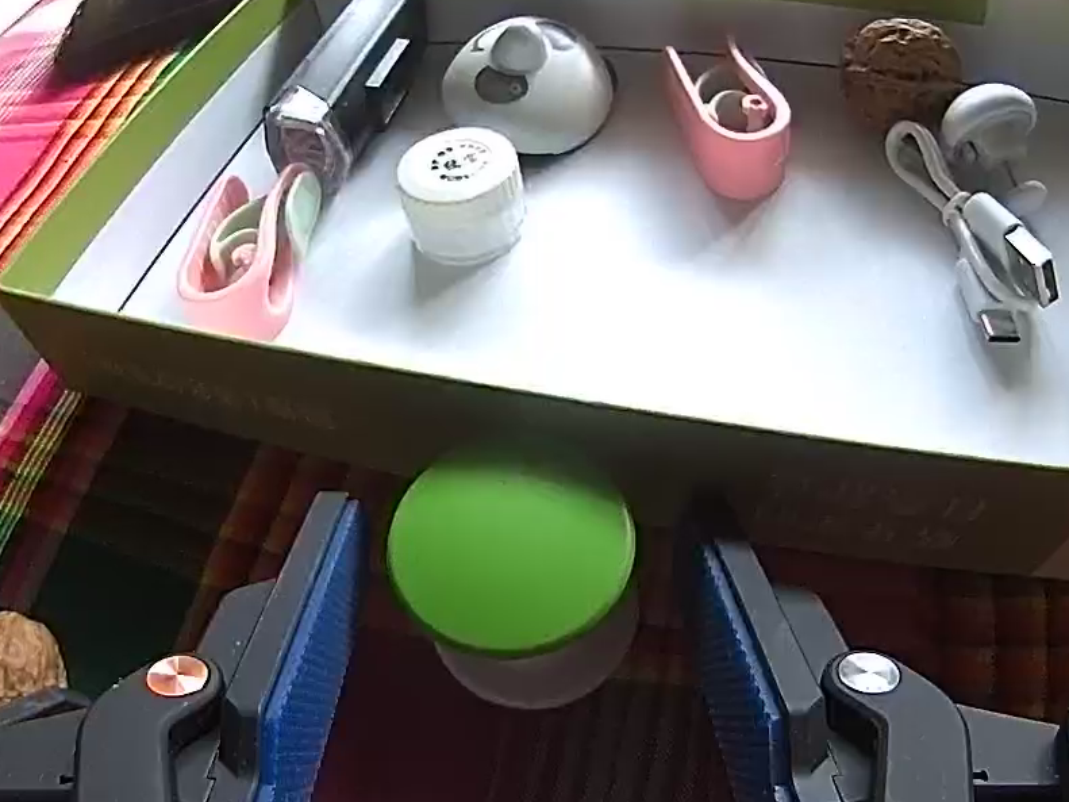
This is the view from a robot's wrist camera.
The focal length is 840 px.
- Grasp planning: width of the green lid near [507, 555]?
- About 3 centimeters.
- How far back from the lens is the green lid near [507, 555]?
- The depth is 10 centimeters.
